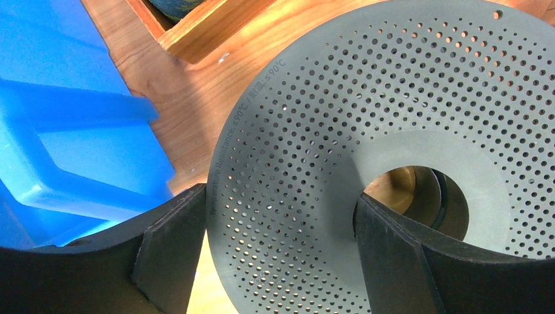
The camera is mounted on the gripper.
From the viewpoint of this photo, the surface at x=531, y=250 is 0.129 m away.
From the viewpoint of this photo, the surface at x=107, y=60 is 0.182 m away.
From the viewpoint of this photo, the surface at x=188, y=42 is 0.151 m away.
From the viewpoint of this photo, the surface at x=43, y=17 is 0.139 m away.
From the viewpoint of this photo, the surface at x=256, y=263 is 0.137 m away.
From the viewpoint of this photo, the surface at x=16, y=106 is 0.094 m away.
